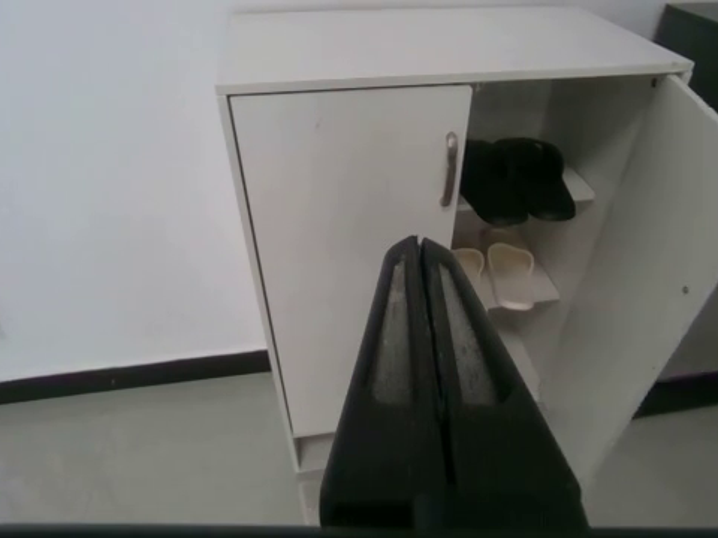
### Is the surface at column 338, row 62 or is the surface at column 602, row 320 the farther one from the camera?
the surface at column 602, row 320

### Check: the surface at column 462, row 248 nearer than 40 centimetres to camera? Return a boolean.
false

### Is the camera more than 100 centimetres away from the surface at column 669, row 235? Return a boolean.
false

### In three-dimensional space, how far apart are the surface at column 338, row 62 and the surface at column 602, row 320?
53.7 centimetres

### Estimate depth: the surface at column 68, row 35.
66.9 centimetres

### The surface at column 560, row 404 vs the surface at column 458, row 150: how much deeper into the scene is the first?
33.2 centimetres

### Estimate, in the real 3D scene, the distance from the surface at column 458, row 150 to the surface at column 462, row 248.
34.2 centimetres

